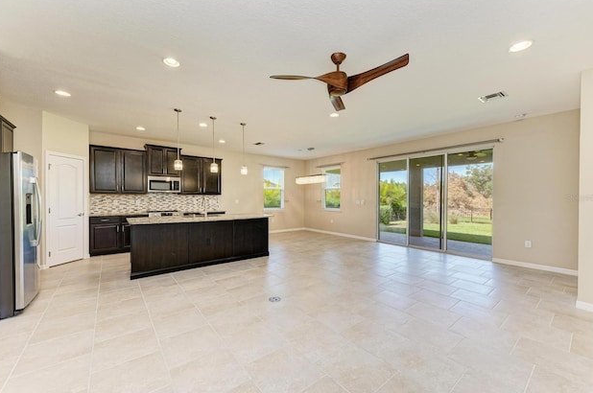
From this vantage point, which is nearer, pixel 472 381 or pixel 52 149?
pixel 472 381

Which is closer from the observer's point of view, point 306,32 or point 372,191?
point 306,32

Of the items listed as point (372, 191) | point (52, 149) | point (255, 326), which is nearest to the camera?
point (255, 326)

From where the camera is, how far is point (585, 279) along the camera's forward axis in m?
3.00

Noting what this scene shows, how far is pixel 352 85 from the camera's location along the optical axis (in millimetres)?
2539

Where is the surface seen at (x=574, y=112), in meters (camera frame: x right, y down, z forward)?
(4.68, -1.41, 4.23)

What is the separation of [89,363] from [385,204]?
22.4 ft

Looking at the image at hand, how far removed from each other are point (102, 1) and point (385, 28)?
2.26 m

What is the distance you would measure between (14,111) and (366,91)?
5620 mm

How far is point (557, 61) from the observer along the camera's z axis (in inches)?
108

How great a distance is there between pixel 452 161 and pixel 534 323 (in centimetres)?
395

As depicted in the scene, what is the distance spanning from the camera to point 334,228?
8612 millimetres

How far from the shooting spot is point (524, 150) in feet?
15.6

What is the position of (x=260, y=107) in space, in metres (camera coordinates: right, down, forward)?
(-0.60, -1.47, 4.11)

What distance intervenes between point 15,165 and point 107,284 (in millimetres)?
1919

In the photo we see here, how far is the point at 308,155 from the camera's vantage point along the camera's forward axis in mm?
8733

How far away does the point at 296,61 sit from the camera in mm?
2673

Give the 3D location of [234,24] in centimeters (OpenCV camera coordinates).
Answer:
(-53, -147, 211)

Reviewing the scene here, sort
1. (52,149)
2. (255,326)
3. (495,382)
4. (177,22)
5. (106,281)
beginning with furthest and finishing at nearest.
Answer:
(52,149) > (106,281) > (255,326) > (177,22) > (495,382)

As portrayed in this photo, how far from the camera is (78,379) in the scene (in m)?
1.75

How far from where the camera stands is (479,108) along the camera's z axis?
4.19 meters

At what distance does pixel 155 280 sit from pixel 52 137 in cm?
338

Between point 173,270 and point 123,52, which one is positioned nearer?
point 123,52
